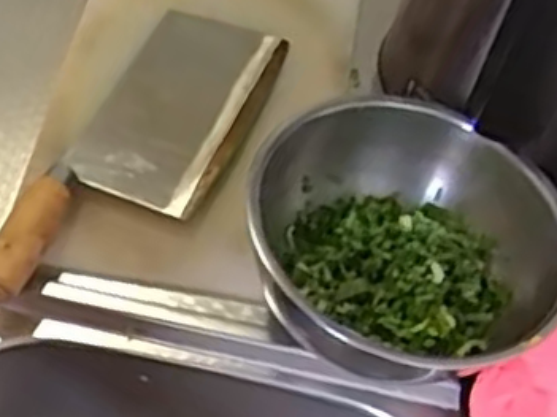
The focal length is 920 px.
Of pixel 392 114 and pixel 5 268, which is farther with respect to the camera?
pixel 392 114

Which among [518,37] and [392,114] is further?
[392,114]

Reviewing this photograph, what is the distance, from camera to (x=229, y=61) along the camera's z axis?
64.5cm

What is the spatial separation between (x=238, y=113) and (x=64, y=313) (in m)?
0.182

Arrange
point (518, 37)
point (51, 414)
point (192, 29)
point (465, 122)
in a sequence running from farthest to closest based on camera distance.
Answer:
point (192, 29) → point (51, 414) → point (465, 122) → point (518, 37)

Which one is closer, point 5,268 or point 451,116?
point 5,268

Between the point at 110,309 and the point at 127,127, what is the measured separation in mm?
136

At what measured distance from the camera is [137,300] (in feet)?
1.774

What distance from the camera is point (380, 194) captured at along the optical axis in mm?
587

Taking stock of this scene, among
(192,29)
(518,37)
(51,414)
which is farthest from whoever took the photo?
(192,29)

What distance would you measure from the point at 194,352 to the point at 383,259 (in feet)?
0.391

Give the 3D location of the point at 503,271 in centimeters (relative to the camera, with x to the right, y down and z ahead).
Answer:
(12.9, 3.8, 55.2)

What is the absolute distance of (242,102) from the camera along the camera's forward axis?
0.627 metres

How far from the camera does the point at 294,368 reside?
523 millimetres

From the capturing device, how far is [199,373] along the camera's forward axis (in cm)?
53.0

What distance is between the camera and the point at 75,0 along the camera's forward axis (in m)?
0.697

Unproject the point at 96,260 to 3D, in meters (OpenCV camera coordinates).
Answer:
(-0.111, 0.031, 0.550)

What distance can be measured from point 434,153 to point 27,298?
0.838 feet

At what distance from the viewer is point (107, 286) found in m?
0.544

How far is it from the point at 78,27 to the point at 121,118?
98 mm

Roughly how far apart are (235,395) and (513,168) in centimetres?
20.3

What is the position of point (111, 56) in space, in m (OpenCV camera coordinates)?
(-0.119, -0.109, 0.658)

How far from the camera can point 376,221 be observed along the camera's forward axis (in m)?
0.550
